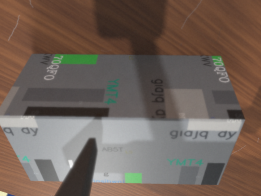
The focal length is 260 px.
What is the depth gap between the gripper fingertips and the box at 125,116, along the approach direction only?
21 millimetres
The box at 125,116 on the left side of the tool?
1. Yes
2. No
1
